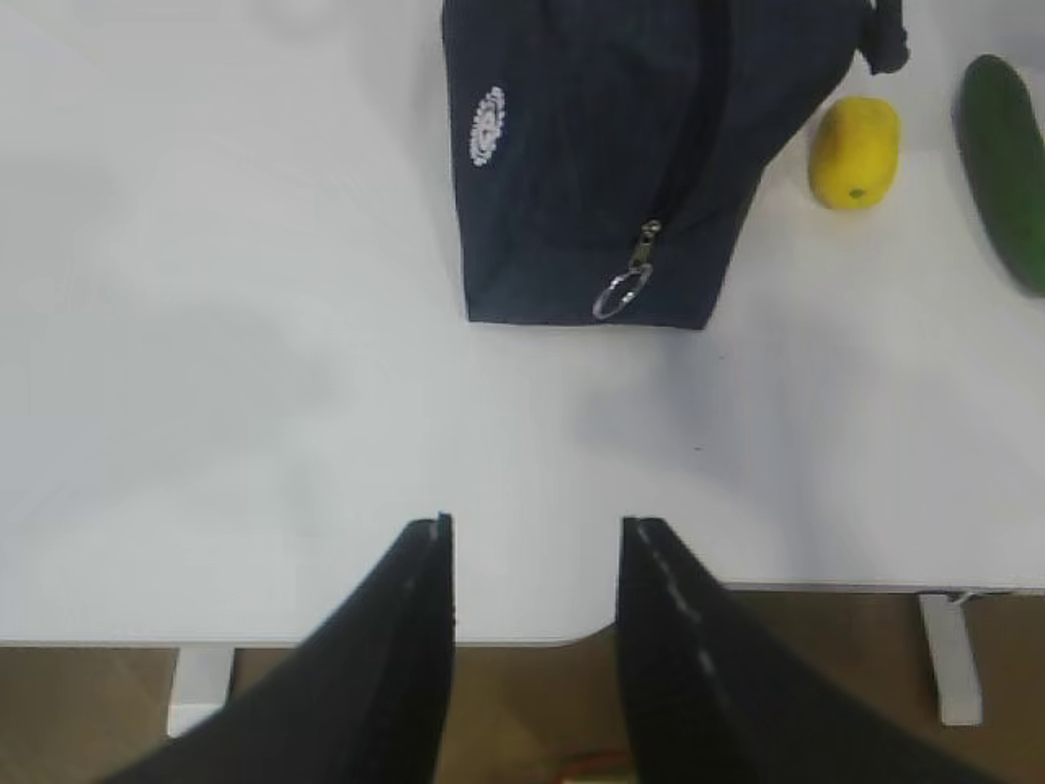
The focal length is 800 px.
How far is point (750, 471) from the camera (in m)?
0.411
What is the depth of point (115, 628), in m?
0.358
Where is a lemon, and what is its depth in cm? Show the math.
Location: (858, 151)
Opposite edges: (854, 95), (854, 209)
Apparent span = 209 - 95 = 114 px
Physical span ≈ 6.6 cm
Depth = focal length · physical span / apparent span = 800 · 6.6 / 114 = 46.3 cm
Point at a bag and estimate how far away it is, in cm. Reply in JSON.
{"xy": [604, 147], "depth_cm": 31.6}
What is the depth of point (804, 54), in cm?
29.7
